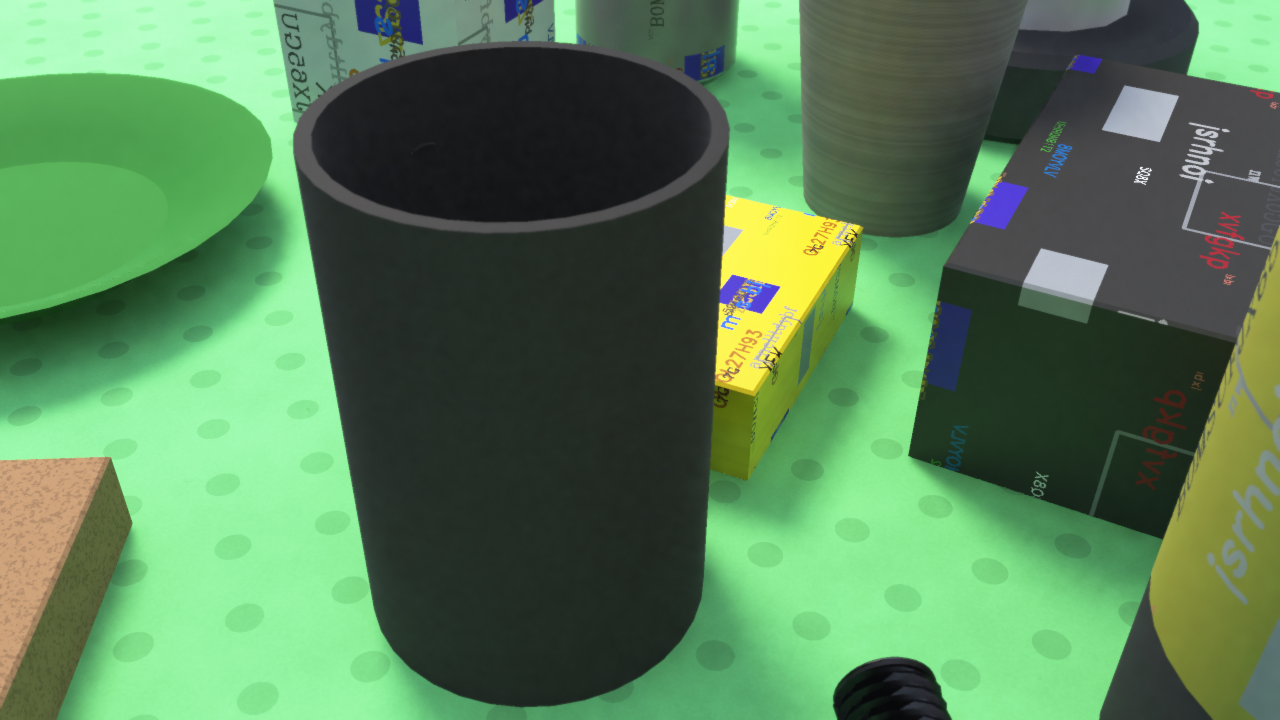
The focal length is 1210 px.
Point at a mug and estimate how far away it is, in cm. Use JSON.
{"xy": [523, 353], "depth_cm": 19.1}
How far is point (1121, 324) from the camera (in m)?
0.258
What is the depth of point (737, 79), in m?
0.492
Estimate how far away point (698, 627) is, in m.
0.259
